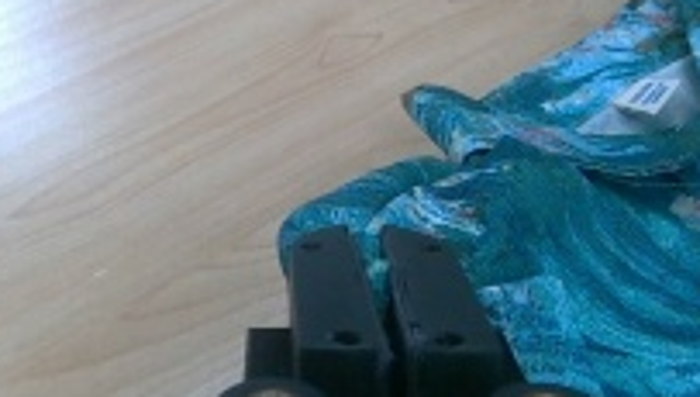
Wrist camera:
Operator: Is the point at 267,302 nearer the camera than the point at 394,88, or is it the reverse? Format: JSON
Robot: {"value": "point at 267,302"}
Operator: Checking: how far is the point at 570,243 from my camera right now in inches? Format: JSON
Robot: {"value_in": 6.9}
Operator: How far into the scene is the point at 281,205, counting from the camera in inches? Format: JSON
Robot: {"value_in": 9.5}
